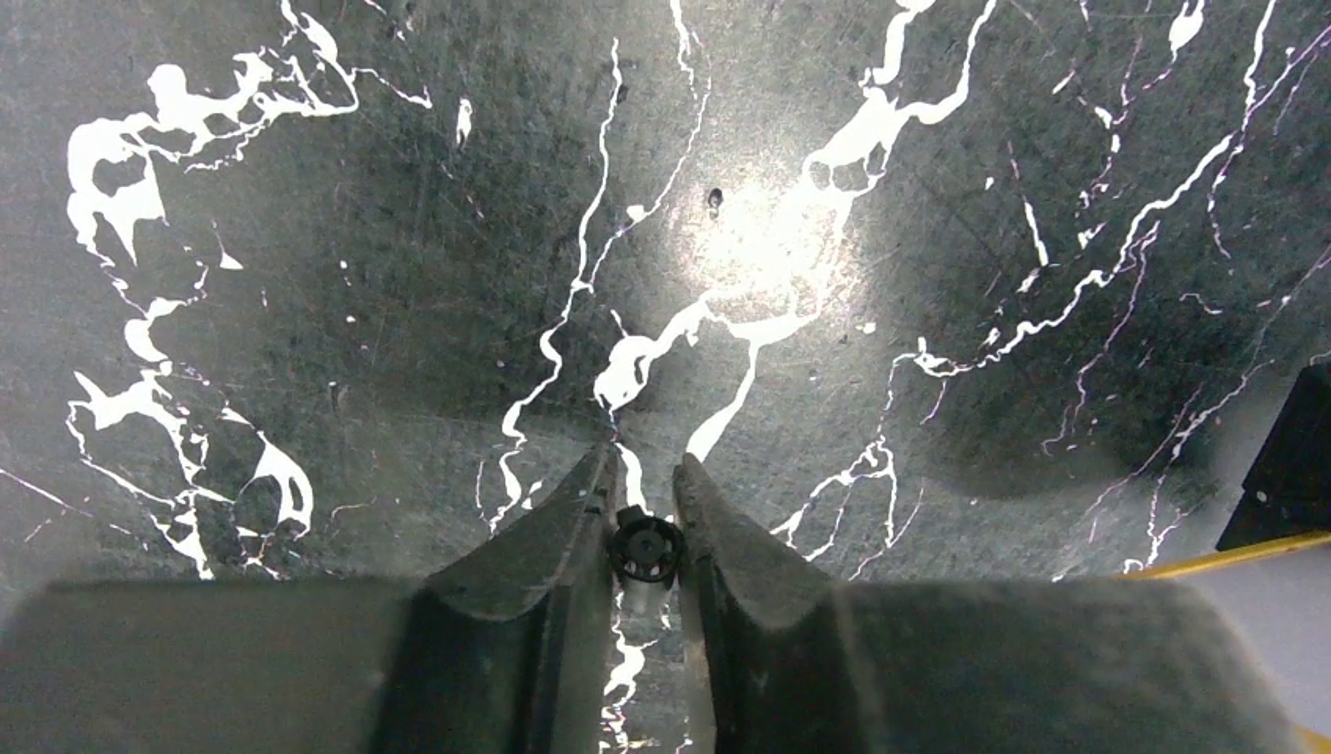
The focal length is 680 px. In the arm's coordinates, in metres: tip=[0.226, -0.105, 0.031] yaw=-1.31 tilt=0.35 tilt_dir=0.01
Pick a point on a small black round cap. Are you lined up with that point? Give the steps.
Small black round cap: pixel (644, 544)
Going straight down, the gripper lands at: (636, 419)
Error right in the image ~ -0.003 m
Error up in the image ~ 0.010 m, after correcting for the viewing angle (in raw pixels, the point is below the landing spot)
Image right, in the arm's axes = (cos(yaw), sin(yaw)) = (cos(-1.31), sin(-1.31)) = (0.258, -0.966)
Image up, in the arm's axes = (-sin(yaw), cos(yaw)) = (0.966, 0.258)
Move = error right * image right + error up * image up = -0.003 * (0.258, -0.966) + 0.010 * (0.966, 0.258) = (0.009, 0.005) m
New position = tip + move = (0.226, -0.105) + (0.009, 0.005) = (0.235, -0.100) m
Distance to move = sqrt(0.009**2 + 0.005**2) = 0.010 m
Lined up (within 0.02 m)? 0.010 < 0.02, so yes
